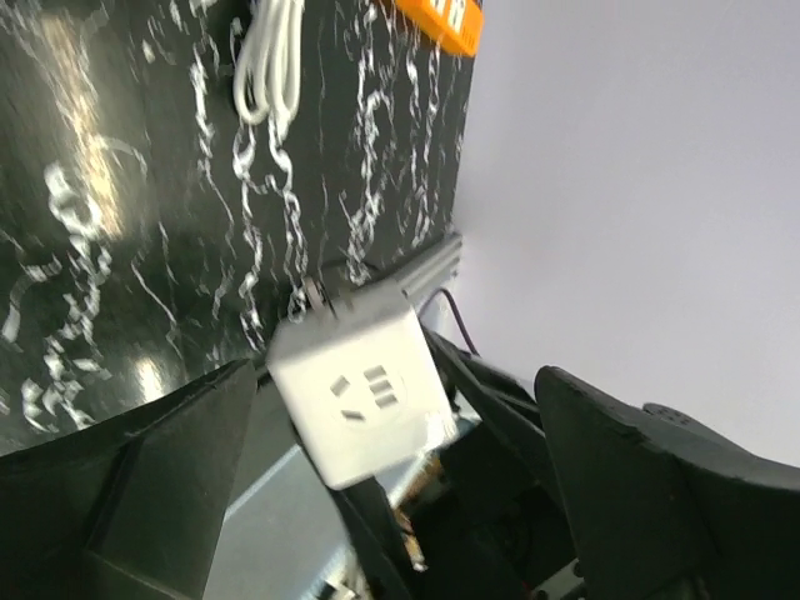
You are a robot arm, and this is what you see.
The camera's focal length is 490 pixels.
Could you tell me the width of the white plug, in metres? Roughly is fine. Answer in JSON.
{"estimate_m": 0.06}

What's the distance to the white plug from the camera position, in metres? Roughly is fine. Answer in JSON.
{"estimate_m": 0.18}

